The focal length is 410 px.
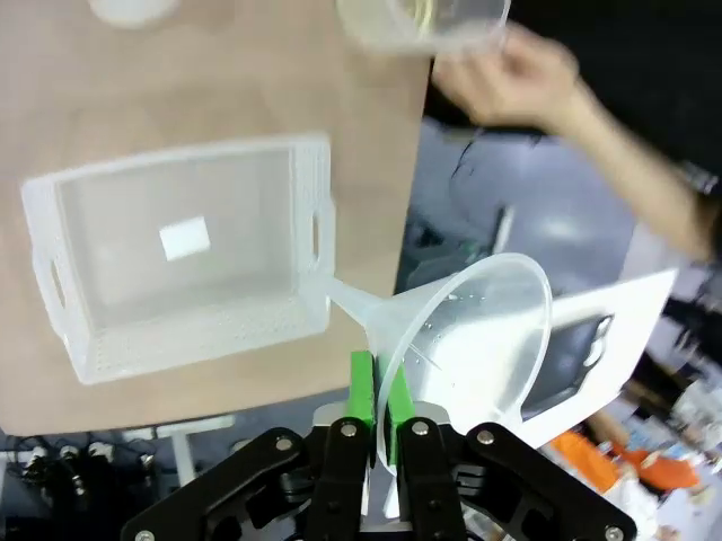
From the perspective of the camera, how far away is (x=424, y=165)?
1.560 meters

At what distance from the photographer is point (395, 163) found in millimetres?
501

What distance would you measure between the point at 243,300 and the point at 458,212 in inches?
55.92

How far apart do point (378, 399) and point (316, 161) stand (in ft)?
1.215

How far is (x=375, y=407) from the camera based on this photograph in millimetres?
120

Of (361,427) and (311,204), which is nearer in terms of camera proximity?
(361,427)

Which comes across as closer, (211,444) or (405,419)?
(405,419)

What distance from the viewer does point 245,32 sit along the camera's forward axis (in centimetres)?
34.9

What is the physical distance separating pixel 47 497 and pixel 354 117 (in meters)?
1.710

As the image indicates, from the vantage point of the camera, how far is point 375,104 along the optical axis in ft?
1.482

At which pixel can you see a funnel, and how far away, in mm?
(475,337), 187 mm

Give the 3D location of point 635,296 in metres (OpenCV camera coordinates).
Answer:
(0.845, 0.061, 1.072)

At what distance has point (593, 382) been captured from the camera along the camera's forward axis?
3.799ft

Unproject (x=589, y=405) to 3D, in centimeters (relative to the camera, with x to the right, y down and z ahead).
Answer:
(80.3, 45.4, 124.9)

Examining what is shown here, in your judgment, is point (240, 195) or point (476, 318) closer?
point (476, 318)

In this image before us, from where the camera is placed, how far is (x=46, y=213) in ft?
0.999

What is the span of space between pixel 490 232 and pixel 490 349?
71.75 inches

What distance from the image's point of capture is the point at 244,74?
1.214ft
